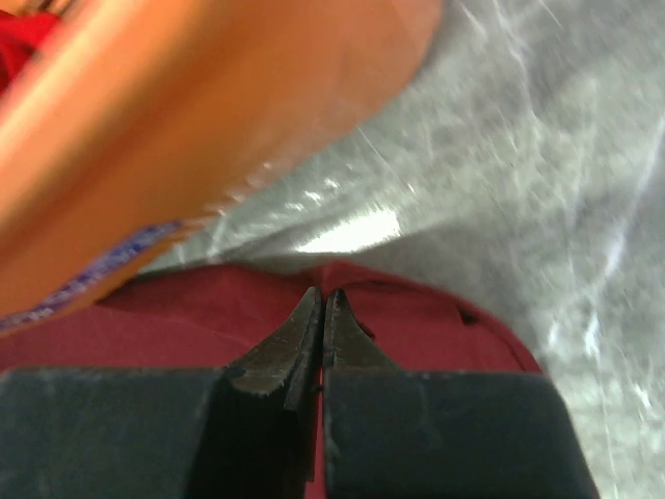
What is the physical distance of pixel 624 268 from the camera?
7.07 inches

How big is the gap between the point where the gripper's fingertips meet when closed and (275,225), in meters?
0.11

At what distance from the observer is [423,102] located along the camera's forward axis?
0.20m

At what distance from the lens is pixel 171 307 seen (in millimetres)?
277

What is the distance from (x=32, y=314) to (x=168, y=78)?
18.6 cm

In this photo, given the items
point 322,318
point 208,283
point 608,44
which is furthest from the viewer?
point 208,283

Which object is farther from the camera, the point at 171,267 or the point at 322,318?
the point at 171,267

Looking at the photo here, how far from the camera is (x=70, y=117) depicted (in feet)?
0.27

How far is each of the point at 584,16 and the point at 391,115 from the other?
92 mm

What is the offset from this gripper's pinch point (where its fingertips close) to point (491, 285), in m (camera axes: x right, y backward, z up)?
(0.080, -0.053, 0.000)

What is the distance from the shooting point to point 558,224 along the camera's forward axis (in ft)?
0.61

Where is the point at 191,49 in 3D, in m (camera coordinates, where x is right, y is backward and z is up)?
(-0.030, -0.081, 0.040)

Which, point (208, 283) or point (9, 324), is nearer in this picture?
point (9, 324)

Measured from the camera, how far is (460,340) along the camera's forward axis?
21.2 cm

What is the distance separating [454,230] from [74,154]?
0.16m

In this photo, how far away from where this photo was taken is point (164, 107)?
0.09m

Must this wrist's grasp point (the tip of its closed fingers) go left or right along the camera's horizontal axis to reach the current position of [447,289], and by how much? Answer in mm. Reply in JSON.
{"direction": "right", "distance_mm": 60}

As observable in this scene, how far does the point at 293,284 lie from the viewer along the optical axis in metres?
0.24

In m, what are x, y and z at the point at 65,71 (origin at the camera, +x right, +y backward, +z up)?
(-0.052, -0.077, 0.034)

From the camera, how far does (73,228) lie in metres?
0.13

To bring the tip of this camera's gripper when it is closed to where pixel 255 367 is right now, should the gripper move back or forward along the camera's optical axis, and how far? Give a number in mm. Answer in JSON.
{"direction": "back", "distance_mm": 72}

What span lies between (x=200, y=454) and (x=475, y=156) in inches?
7.56

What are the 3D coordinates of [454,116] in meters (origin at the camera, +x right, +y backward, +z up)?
(0.055, -0.199, 0.064)

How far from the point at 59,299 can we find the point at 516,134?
0.24 m

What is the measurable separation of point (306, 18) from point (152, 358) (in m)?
0.27

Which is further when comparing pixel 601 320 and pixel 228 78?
pixel 601 320

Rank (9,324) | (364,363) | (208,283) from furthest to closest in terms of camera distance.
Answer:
(208,283) > (9,324) > (364,363)
